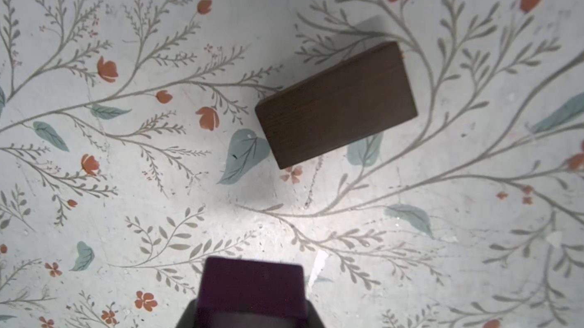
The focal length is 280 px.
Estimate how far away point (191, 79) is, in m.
0.13
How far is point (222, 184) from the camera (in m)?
0.15
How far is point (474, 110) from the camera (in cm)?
11.8
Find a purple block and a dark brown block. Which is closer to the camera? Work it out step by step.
Purple block: at (250, 300), depth ≈ 7.5 cm
Dark brown block: at (354, 99), depth ≈ 11.1 cm
Depths: 7.5 < 11.1
Closer to the camera: purple block
